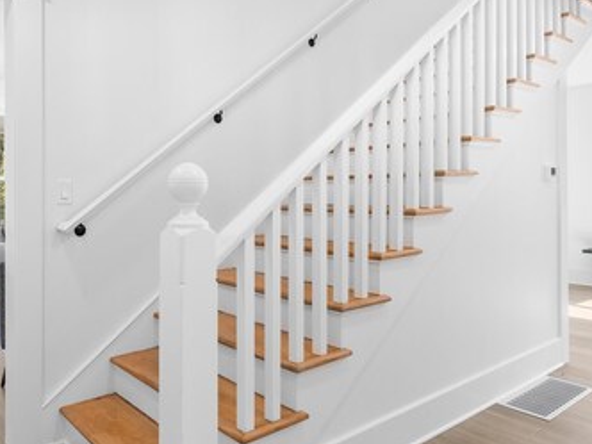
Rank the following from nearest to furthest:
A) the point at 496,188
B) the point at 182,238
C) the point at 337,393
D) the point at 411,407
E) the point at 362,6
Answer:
the point at 182,238, the point at 337,393, the point at 411,407, the point at 496,188, the point at 362,6

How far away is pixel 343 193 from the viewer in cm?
199

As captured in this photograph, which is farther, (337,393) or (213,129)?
(213,129)

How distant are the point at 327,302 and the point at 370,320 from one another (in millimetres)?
196

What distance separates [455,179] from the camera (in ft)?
8.61

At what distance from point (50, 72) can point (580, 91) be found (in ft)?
20.3

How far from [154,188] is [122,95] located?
48 cm

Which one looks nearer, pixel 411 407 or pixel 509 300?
pixel 411 407

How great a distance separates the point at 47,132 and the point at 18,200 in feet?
1.05

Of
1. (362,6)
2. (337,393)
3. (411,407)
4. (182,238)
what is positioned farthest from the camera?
(362,6)

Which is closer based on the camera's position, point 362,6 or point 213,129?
point 213,129

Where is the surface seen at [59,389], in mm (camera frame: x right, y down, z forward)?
(-1049, 744, 2221)

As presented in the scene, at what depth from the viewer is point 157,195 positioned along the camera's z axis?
2.56 m

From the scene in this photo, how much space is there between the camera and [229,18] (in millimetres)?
2878

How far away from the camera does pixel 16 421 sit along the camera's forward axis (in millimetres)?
2094

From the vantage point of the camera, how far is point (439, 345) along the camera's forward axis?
8.46 ft

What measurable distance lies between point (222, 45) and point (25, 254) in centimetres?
153

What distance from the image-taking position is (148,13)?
2.48 meters

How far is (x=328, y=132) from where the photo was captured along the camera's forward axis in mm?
1998

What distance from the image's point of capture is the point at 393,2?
3.79m

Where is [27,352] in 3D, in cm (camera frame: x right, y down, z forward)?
(-114, 56, 210)

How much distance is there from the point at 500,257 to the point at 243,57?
1760mm

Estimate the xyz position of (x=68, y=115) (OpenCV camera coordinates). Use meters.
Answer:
(-1.02, -0.48, 2.20)
